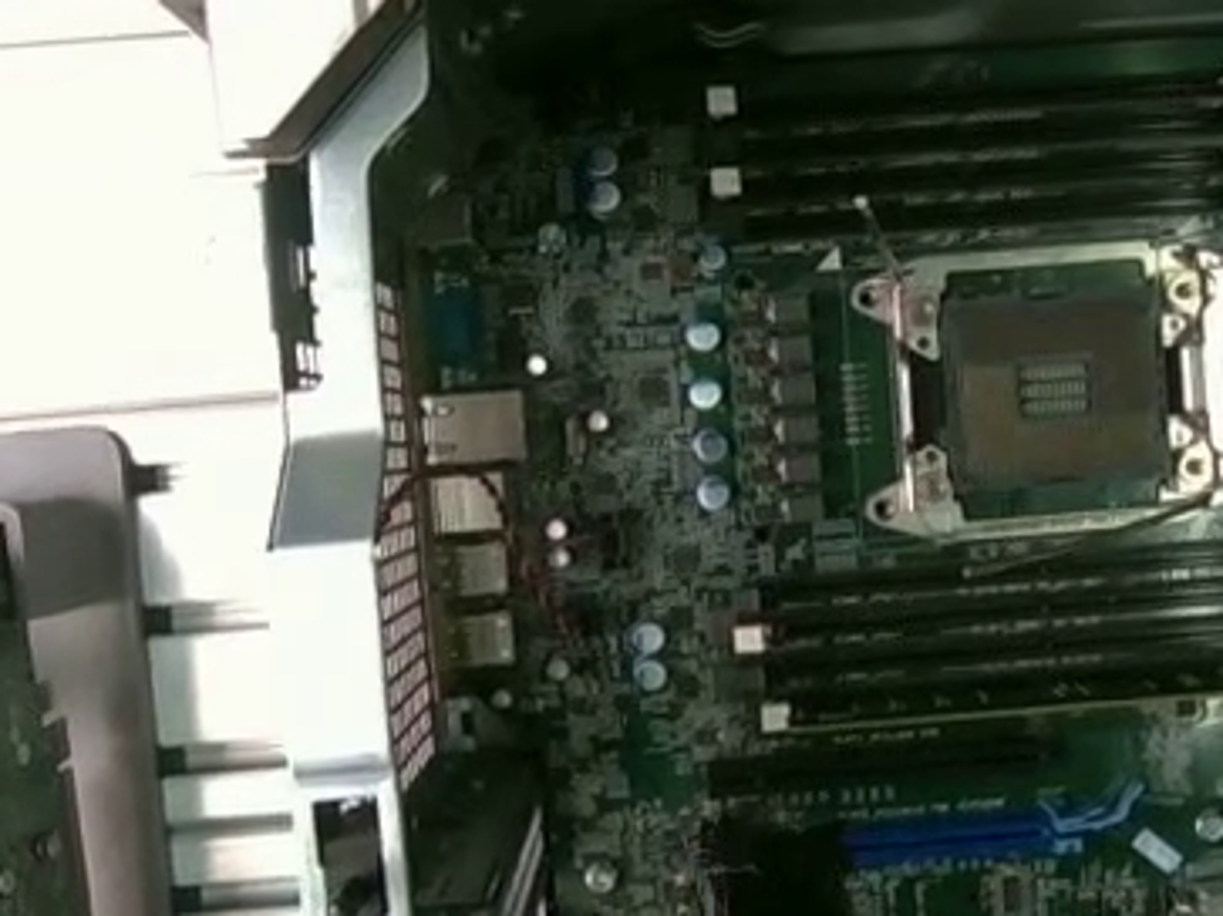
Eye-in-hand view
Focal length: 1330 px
how wide the processor chip near (1056, 375) is? [m] 0.057 m
Compute the depth of the processor chip near (1056, 375) in camera coordinates. [m] 0.350 m
